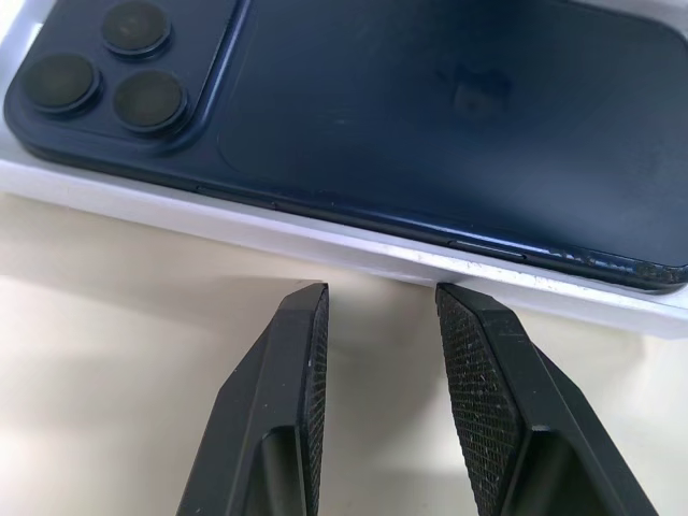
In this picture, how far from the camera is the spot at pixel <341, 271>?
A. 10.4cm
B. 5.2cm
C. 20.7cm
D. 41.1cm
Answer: A
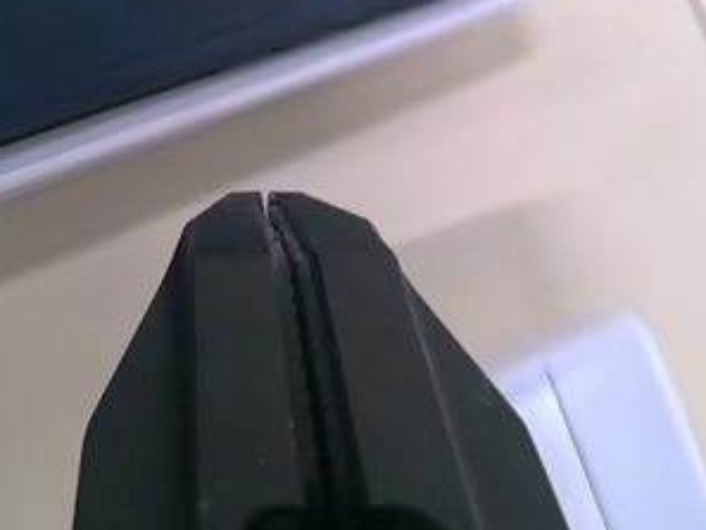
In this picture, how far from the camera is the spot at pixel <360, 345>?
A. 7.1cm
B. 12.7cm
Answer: A
